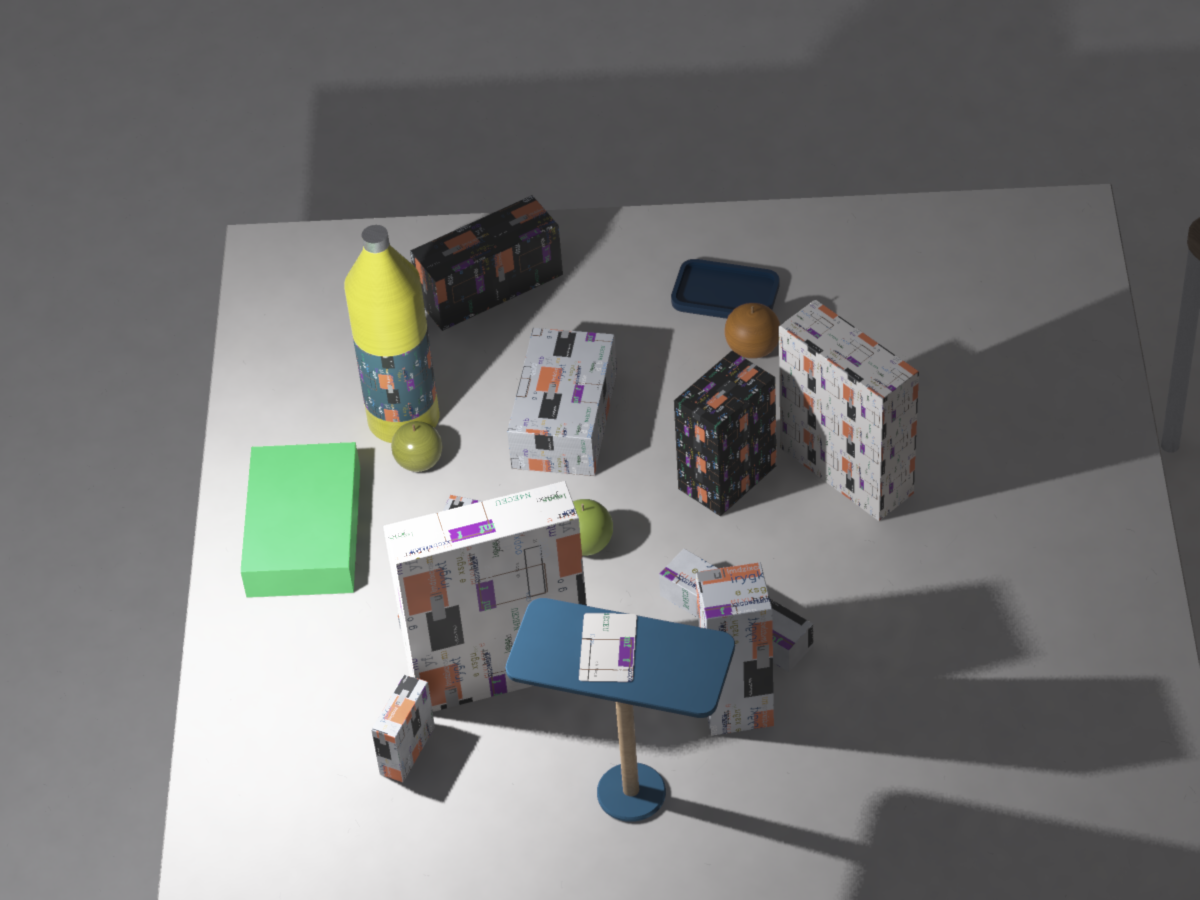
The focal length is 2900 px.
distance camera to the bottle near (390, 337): 3.35 m
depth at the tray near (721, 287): 3.63 m
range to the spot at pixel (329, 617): 3.32 m
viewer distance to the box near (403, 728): 3.12 m
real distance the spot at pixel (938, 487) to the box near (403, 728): 0.72 m
